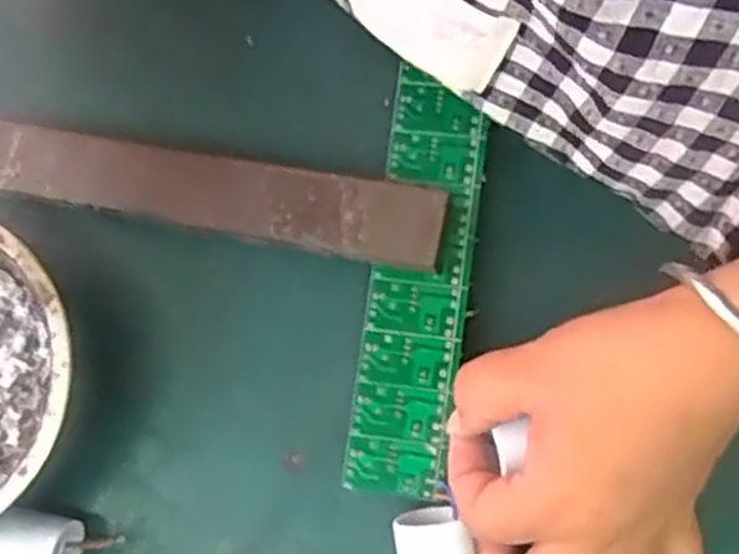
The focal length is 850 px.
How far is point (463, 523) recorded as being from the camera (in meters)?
0.29

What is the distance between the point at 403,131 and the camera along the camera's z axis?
345mm

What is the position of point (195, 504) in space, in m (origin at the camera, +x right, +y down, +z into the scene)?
(-0.070, 0.092, 0.346)

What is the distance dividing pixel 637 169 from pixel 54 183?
230mm

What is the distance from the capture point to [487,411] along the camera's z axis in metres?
0.30

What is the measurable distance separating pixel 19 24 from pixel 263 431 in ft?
0.70

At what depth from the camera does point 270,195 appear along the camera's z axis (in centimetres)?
33.4

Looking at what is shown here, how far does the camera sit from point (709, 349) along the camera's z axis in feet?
0.87

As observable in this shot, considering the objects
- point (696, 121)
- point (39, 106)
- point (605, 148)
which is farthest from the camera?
point (39, 106)

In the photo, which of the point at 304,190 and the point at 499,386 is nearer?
the point at 499,386

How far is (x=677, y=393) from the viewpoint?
26.6cm

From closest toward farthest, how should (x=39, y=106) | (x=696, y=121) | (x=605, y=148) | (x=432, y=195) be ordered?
(x=696, y=121), (x=605, y=148), (x=432, y=195), (x=39, y=106)

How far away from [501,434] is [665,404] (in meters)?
0.06

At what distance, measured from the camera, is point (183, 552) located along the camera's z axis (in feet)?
1.13

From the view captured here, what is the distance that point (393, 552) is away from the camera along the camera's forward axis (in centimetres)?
32.5

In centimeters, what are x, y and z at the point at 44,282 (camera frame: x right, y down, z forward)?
(-12.1, 0.2, 32.5)

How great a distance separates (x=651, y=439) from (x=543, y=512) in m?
0.04

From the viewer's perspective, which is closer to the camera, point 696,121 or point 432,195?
point 696,121

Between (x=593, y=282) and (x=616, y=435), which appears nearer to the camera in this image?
(x=616, y=435)

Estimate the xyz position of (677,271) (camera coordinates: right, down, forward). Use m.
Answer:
(0.107, -0.002, 0.289)

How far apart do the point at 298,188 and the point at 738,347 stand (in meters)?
0.17

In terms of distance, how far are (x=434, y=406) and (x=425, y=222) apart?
0.07m

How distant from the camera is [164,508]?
0.35m
